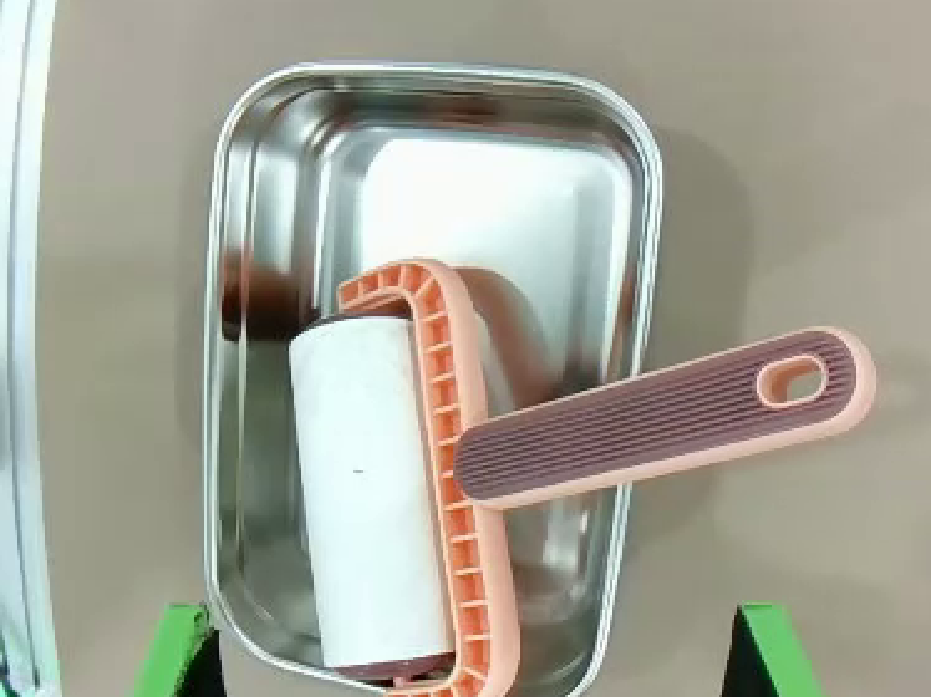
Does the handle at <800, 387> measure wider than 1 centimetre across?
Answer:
Yep.
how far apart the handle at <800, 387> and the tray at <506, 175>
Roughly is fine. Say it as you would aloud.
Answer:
Thirteen centimetres.
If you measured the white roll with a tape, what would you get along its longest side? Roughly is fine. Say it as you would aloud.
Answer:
Ten centimetres.
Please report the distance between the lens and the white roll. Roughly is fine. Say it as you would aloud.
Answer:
Twenty-five centimetres.
